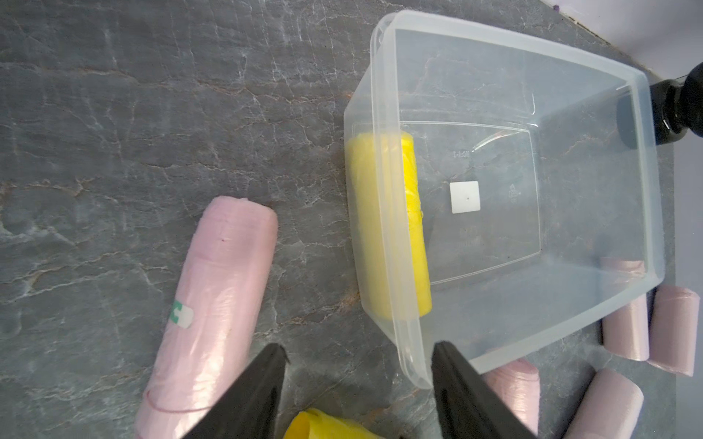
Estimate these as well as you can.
[request] State the distance between the gripper fingertips and the pink roll at <203, 351>. (Unit: cm)
[reply] about 8.9 centimetres
[request] Straight-line distance, gripper fingertips to the small white label at <462, 189>? (Unit: cm)
[reply] about 22.0 centimetres
